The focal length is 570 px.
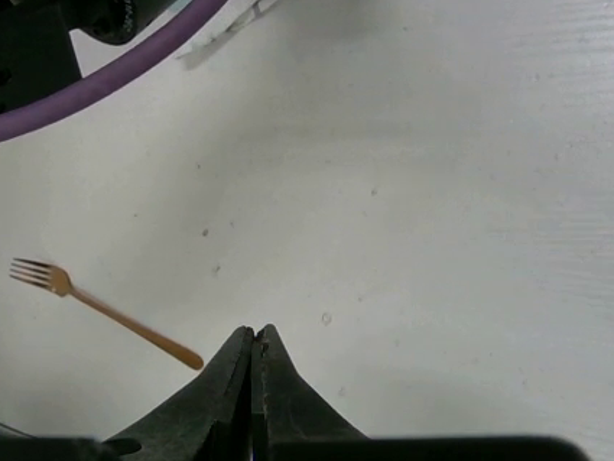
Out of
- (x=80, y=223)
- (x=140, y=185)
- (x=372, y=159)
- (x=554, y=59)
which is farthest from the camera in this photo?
(x=80, y=223)

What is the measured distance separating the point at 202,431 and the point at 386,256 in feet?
0.858

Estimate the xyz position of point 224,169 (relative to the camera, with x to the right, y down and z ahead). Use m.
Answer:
(-0.056, -0.041, 0.387)

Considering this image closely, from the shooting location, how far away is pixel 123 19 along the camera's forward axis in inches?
7.54

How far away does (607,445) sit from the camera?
0.912ft

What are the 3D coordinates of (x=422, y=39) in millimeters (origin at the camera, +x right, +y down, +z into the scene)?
(62, -102, 316)

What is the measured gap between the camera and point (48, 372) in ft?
1.643

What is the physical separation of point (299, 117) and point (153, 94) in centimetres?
12.7

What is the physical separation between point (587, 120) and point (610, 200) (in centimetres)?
3.9

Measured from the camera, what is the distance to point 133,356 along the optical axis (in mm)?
442

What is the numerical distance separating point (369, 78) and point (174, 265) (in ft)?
0.632

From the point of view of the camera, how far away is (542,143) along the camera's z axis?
0.288m

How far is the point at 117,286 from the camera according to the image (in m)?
0.448

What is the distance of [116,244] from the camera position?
445 millimetres

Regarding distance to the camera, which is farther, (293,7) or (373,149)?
(293,7)

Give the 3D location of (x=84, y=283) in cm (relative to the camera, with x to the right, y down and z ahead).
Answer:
(-18.7, 4.5, 46.8)

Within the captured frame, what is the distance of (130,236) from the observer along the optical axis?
0.437m

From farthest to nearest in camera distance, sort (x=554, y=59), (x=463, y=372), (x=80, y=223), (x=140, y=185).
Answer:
(x=80, y=223)
(x=140, y=185)
(x=463, y=372)
(x=554, y=59)

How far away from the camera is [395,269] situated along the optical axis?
1.081ft

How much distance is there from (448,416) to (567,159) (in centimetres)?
14.9

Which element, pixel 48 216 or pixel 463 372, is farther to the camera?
pixel 48 216

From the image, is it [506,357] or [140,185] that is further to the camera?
[140,185]

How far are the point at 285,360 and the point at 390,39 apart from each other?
0.254 metres
